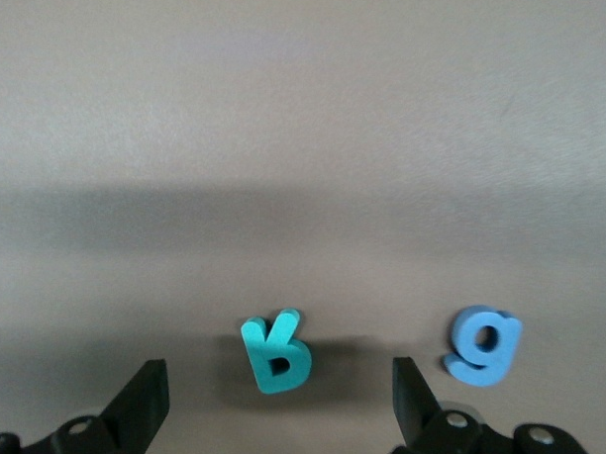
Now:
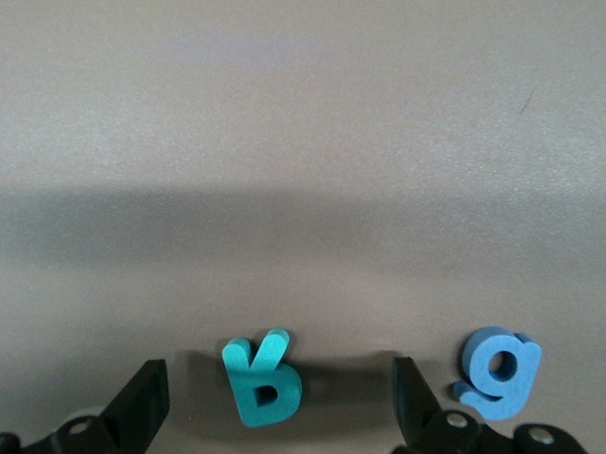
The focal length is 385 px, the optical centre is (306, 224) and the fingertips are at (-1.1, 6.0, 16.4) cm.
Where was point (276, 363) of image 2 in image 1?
[288, 338]
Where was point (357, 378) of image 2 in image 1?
[360, 351]
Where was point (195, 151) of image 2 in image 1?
[215, 153]
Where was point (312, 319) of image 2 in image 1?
[319, 300]
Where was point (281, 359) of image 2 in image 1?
[292, 335]
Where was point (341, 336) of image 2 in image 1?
[345, 314]
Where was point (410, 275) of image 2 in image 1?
[405, 260]
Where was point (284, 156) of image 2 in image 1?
[293, 157]
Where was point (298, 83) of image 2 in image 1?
[304, 91]
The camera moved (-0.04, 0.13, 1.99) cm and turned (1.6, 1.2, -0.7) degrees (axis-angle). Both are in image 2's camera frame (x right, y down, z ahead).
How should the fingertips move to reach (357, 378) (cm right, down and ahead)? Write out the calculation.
Same point in image 1: (360, 351)
Lens distortion: small
With the camera's turn undone = (360, 351) rotated by (-1.6, -1.2, 0.7) degrees = (351, 363)
Shift in y = 363 - 378 = -15 px
Pixels from centre = 363 - 224 = 139 px
Depth = (focal length × move down - pixels from centre × move ahead) / shift = (385 × 0.13 - 139 × 1.99) / (-15) = (50.05 - 276.61) / (-15) = -226.56 / (-15) = 15.1 cm
Right of the camera = (x - centre x) × depth / focal length = (357 - 306) × 15.1 / 385 = 2.0 cm
Down from the camera = (y - centre y) × depth / focal length = (378 - 224) × 15.1 / 385 = 6.0 cm
From the fingertips = (right, down, depth) - fingertips = (2.0, 6.0, 15.1) - (-1.1, 6.0, 16.4) = (3.1, 0.0, -1.3) cm
Between the fingers? maybe
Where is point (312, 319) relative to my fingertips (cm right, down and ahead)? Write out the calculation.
Same point in image 1: (319, 300)
Lens distortion: small
With the camera's turn undone = (319, 300) rotated by (-1.6, -1.2, 0.7) degrees = (310, 311)
Shift in y = 311 - 319 = -8 px, too small to triangulate
Estimated depth ≈ 15.1 cm
Right of the camera = (x - centre x) × depth / focal length = (312 - 306) × 15.1 / 385 = 0.2 cm
Down from the camera = (y - centre y) × depth / focal length = (319 - 224) × 15.1 / 385 = 3.7 cm
From the fingertips = (right, down, depth) - fingertips = (0.2, 3.7, 15.1) - (-1.1, 6.0, 16.4) = (1.3, -2.3, -1.3) cm
Between the fingers? no
